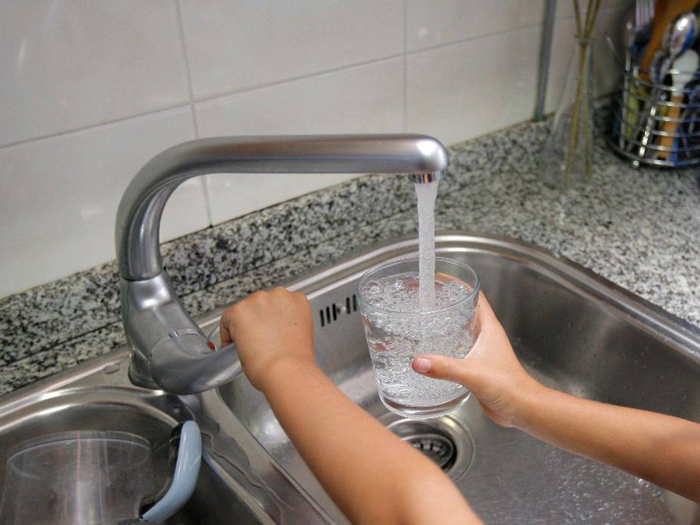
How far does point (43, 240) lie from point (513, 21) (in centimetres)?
75

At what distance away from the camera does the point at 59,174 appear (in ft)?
2.47

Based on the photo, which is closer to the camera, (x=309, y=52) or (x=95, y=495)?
(x=95, y=495)

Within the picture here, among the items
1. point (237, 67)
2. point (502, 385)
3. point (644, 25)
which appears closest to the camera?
point (502, 385)

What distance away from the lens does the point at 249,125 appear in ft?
2.84

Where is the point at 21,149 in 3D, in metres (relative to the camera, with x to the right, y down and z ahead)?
(-0.34, -0.12, 0.72)

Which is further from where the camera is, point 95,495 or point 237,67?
point 237,67

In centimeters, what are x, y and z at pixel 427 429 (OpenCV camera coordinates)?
(10, 22, 91)

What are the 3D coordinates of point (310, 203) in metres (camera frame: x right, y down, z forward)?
(-0.05, -0.08, 0.96)

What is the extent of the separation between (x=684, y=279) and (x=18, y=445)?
789mm

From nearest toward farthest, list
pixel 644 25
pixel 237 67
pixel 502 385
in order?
pixel 502 385 → pixel 237 67 → pixel 644 25

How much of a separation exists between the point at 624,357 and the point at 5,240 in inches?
28.4

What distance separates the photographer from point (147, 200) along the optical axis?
0.62m

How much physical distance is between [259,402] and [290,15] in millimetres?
472

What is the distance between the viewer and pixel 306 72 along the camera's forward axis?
2.88 feet

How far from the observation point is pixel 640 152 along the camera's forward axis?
3.80 feet

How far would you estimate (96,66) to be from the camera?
73cm

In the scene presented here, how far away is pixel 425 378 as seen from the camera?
2.14 ft

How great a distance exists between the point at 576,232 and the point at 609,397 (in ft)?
0.81

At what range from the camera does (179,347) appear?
66cm

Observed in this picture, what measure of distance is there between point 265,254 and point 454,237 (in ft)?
0.87

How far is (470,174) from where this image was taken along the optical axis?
1.13 m

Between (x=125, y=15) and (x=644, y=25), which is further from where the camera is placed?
(x=644, y=25)
